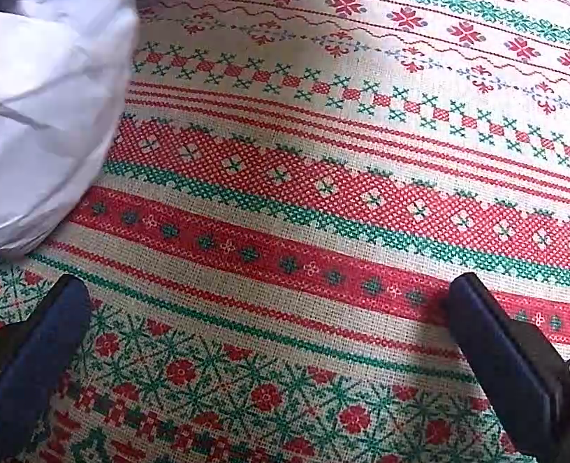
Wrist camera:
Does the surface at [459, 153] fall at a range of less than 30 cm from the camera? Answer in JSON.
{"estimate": true}
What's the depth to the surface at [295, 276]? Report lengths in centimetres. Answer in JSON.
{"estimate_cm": 11.4}
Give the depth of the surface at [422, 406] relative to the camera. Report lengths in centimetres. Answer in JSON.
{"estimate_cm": 9.8}
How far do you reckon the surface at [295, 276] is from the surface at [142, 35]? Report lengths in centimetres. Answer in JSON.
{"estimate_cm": 11.9}
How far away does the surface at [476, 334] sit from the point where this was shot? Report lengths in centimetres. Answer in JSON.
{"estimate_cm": 9.3}
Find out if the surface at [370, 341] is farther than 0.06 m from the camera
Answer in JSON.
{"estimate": true}
